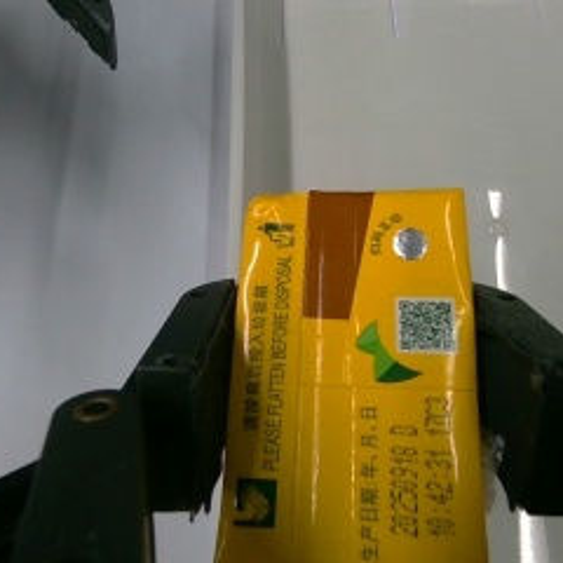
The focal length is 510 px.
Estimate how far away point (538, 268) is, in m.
0.201
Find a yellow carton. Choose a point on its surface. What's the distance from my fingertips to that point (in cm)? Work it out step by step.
Where the fingertips would meet: at (335, 311), depth ~ 11.2 cm
Yellow carton: at (353, 475), depth ~ 6.8 cm
Forward = object depth - fingertip depth = 6.8 - 11.2 = -4.4 cm
Right of the fingertips ~ -0.1 cm
Down from the fingertips ~ 1.9 cm
Distance = sqrt(forward**2 + right**2 + down**2) = sqrt((-4.4)**2 + (-0.1)**2 + 1.9**2) = 4.8 cm
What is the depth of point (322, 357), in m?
0.074
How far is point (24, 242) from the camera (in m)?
0.218
